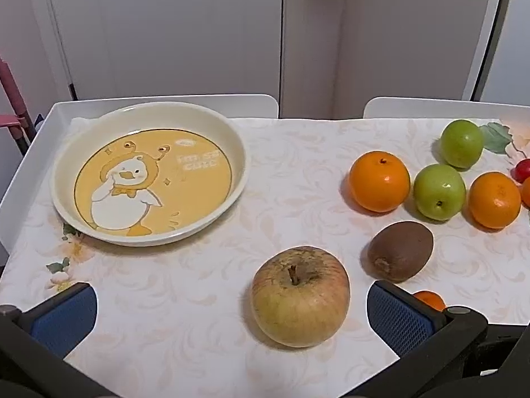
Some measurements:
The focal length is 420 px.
Let's figure out how wide the yellowish apple near <301, 289> is.
0.068 meters
What's the distance to the kiwi near <399, 251> from the camera position?
0.320 meters
Any idea how far the yellowish apple near <301, 289> is from the cream plate near <154, 172>?
0.221 meters
